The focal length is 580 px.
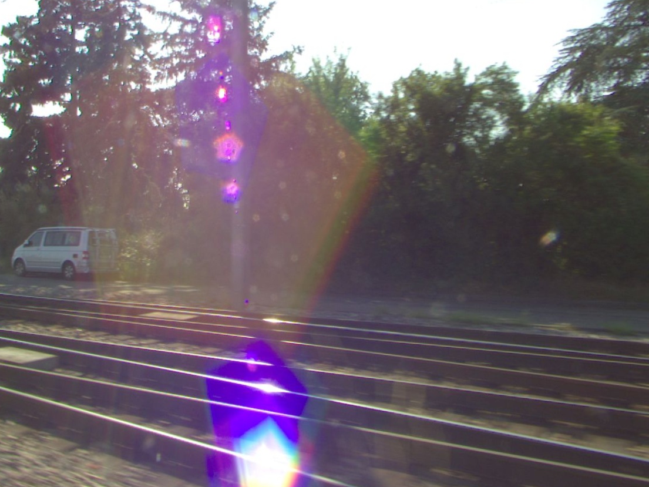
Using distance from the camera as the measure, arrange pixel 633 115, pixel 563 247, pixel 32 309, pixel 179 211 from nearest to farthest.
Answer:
pixel 32 309 → pixel 563 247 → pixel 633 115 → pixel 179 211

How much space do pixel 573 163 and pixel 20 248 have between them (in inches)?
765

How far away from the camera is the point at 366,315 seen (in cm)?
1107

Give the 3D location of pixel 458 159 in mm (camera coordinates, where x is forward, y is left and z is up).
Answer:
(17637, -3836, 2366)

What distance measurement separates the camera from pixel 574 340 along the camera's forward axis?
8.46 meters

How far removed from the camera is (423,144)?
54.8ft

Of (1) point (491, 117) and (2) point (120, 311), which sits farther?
(1) point (491, 117)

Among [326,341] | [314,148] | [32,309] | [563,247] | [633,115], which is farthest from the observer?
[633,115]

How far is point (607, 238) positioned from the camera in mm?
15301

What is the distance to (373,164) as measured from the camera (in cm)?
1728

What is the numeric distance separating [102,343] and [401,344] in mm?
4355

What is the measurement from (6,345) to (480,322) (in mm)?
7635

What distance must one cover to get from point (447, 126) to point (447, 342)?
373 inches

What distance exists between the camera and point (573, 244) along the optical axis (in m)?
15.7

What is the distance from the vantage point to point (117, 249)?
21474 mm

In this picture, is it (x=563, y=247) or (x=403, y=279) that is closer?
(x=563, y=247)

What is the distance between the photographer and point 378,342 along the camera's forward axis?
7.98 metres

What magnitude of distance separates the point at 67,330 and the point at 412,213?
11021 millimetres

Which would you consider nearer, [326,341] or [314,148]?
[326,341]

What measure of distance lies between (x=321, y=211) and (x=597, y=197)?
783 cm

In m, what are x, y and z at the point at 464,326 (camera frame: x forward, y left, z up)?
(10.18, -2.29, -1.34)

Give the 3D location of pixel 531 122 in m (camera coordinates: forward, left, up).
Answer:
(16.26, -5.37, 3.09)

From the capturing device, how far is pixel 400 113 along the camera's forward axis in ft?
53.7
